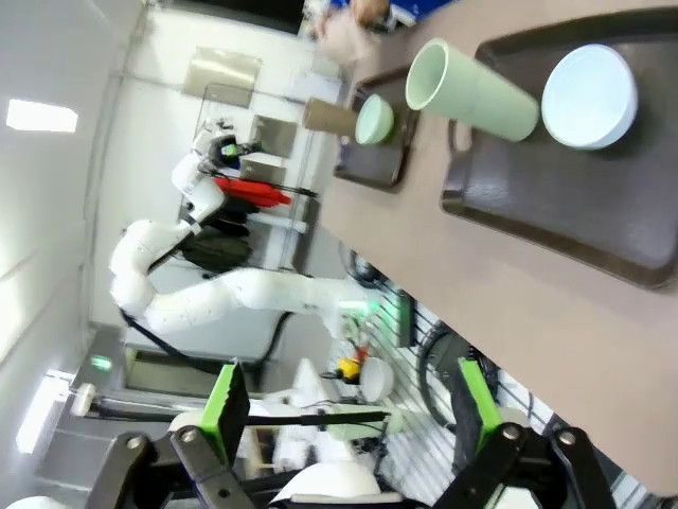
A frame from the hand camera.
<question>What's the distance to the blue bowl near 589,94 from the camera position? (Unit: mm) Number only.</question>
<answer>304</answer>
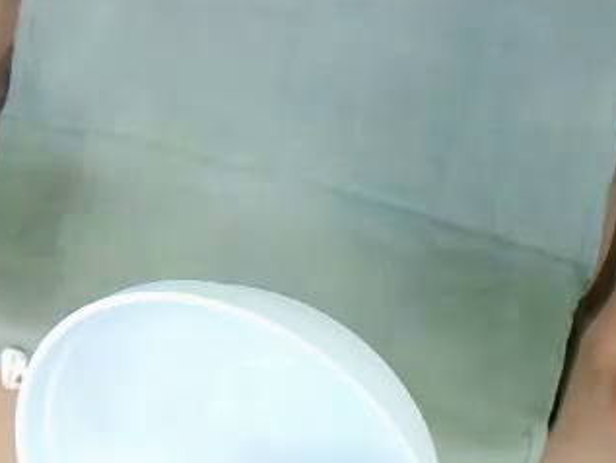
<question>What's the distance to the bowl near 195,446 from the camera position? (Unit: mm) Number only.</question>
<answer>171</answer>
